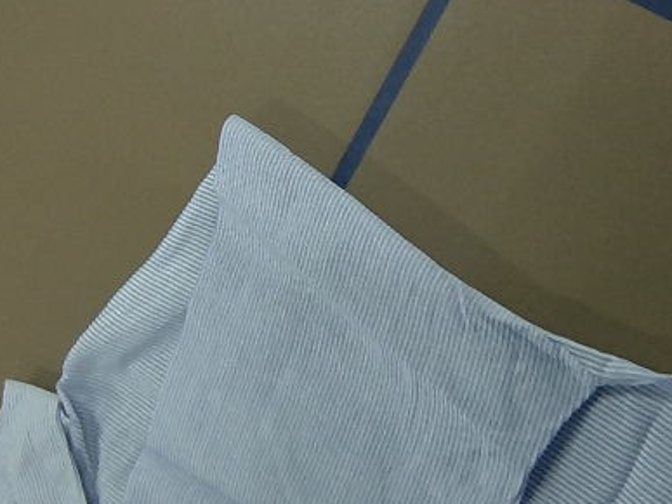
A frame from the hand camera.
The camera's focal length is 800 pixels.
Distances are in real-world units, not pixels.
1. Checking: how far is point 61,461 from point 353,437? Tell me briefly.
Estimated: 18.6 centimeters.
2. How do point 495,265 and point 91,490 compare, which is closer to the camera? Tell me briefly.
point 495,265
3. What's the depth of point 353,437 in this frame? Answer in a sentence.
The depth is 38.2 centimeters.
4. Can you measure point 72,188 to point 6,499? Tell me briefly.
approx 18.6 centimeters
